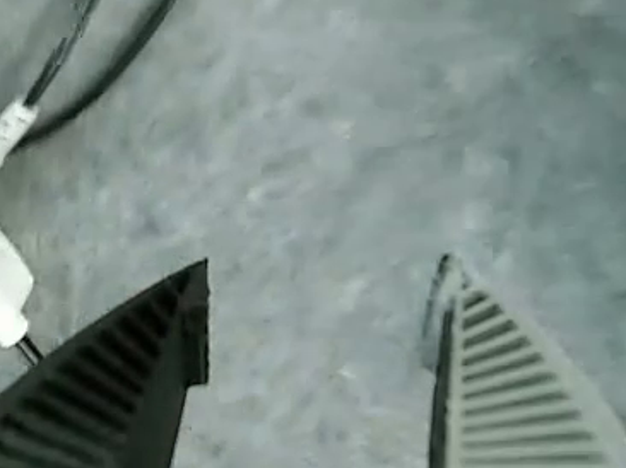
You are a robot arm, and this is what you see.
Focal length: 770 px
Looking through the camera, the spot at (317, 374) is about 245 millimeters away.
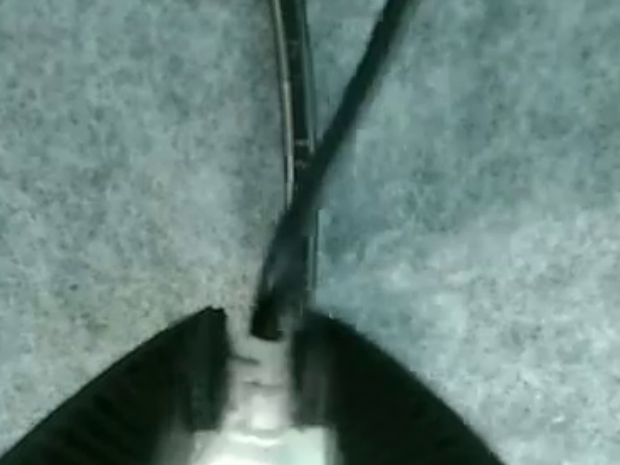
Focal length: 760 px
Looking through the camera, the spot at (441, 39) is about 117 millimeters away.
